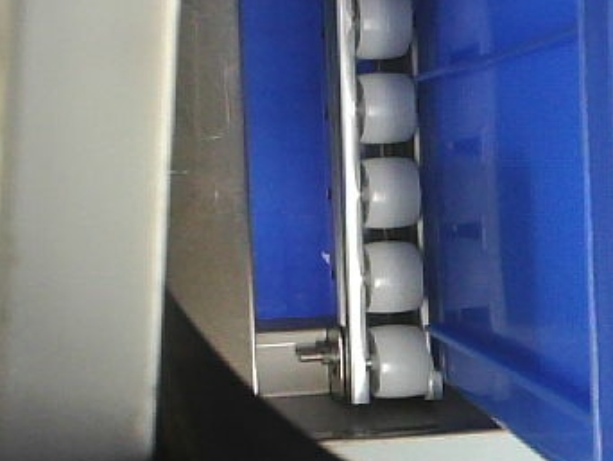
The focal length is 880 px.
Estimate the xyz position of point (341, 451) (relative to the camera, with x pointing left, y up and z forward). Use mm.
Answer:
(-13, -85, 356)

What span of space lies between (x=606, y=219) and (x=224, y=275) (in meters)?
0.152

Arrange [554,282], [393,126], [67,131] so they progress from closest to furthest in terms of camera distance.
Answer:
[67,131]
[554,282]
[393,126]

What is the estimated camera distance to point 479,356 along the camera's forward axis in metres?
0.340

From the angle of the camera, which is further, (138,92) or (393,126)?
(393,126)

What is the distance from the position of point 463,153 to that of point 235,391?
0.855 ft

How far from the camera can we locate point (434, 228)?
37.4 cm

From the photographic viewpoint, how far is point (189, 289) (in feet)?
1.032

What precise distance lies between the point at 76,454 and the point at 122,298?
0.052 feet

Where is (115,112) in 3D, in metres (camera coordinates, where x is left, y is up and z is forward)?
(0.018, 0.011, 0.082)

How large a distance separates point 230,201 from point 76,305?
23.6cm

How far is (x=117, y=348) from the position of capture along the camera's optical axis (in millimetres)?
85

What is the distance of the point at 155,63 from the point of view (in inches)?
3.27

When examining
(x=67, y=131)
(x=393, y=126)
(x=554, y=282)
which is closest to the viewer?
(x=67, y=131)

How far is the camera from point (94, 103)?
0.082m

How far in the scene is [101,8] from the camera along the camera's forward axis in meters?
0.080

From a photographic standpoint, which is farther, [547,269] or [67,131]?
[547,269]

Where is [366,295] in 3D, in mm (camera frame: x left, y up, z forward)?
(-25, -27, 383)

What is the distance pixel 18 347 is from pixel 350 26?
31.7 cm

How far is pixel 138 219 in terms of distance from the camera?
85mm

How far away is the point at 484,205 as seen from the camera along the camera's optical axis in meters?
0.327

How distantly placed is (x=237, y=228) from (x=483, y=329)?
9.6 centimetres

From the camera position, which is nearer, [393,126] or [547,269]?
[547,269]
